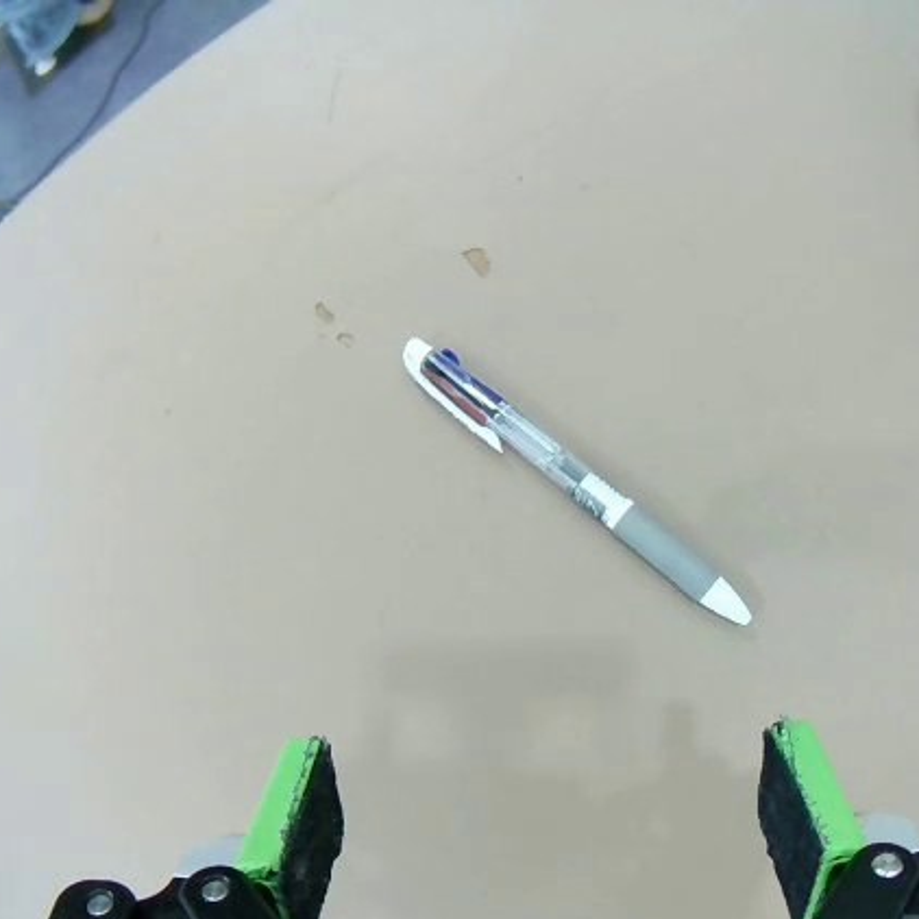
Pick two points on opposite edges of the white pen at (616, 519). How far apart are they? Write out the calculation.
Physical size ≈ 14.1 cm
Endpoints: (408, 347), (743, 624)
Apparent size = sqrt((743 - 408)^2 + (624 - 347)^2) = 435 px
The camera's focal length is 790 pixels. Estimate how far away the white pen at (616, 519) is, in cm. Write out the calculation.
Distance = focal length * physical size / apparent size = 790 * 14.1 / 435 = 25.6 cm
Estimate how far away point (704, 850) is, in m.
0.232
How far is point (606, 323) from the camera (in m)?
0.255
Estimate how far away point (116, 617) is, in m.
0.270
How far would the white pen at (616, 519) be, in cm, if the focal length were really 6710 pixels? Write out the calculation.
Distance = focal length * physical size / apparent size = 6710 * 14.1 / 435 = 217.5 cm
